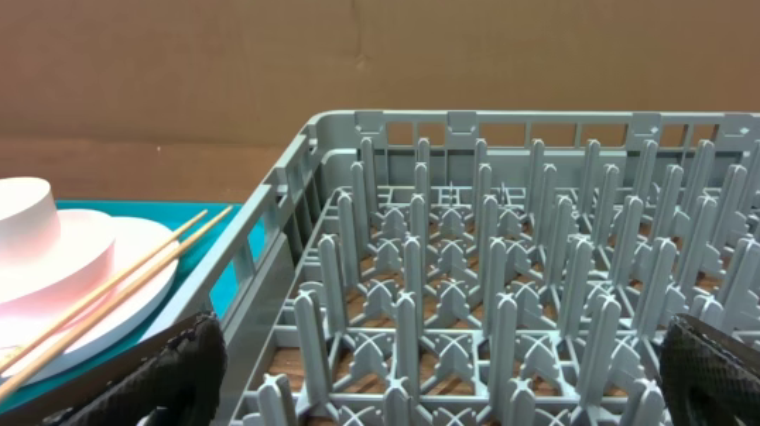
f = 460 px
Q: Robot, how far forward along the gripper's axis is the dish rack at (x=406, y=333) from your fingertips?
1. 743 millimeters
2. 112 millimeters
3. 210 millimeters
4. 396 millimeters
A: 2.
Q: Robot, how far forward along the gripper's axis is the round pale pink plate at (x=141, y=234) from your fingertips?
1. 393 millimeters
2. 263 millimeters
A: 2.
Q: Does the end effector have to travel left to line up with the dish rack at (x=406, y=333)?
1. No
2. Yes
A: 2.
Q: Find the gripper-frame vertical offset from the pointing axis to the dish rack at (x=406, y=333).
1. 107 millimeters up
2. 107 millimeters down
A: 2.
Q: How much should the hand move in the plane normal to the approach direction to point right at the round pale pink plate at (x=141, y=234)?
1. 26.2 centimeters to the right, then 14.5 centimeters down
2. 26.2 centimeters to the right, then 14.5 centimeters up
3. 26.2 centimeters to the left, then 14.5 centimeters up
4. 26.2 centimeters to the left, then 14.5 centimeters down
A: 4.
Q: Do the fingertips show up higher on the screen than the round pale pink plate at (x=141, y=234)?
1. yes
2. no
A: 2.
